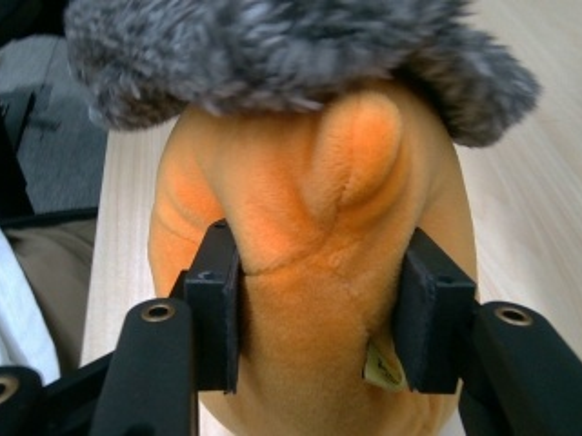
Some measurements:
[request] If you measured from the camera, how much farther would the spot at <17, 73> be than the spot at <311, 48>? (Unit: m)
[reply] It's 1.318 m deeper.
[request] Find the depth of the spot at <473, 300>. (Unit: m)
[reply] 0.072 m or so.
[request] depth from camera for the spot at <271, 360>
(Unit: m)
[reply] It's 0.081 m away.
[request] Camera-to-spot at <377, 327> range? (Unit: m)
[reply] It's roughly 0.083 m from the lens.
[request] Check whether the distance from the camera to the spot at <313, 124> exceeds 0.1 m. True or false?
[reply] false
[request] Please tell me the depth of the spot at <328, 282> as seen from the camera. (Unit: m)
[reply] That's 0.077 m.
